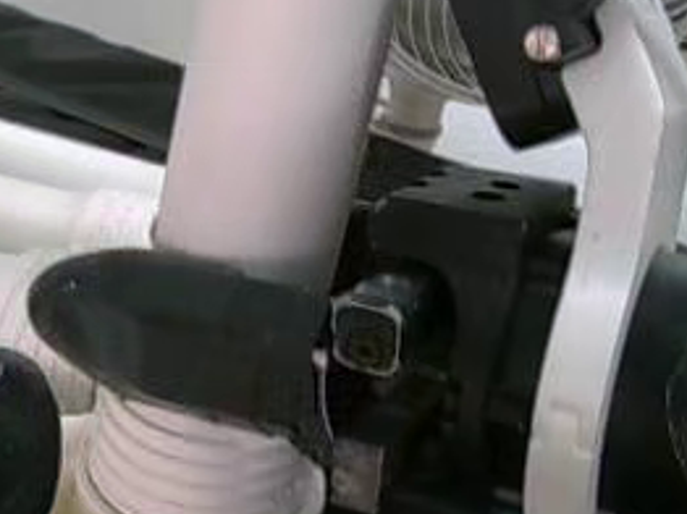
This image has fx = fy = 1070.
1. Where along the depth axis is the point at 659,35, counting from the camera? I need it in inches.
about 6.9 in
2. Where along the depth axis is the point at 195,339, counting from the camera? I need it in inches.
about 7.1 in
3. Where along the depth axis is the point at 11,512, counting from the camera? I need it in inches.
about 3.4 in
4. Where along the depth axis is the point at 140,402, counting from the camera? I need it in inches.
about 7.7 in
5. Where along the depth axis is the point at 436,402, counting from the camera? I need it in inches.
about 7.4 in
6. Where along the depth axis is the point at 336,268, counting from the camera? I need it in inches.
about 7.9 in
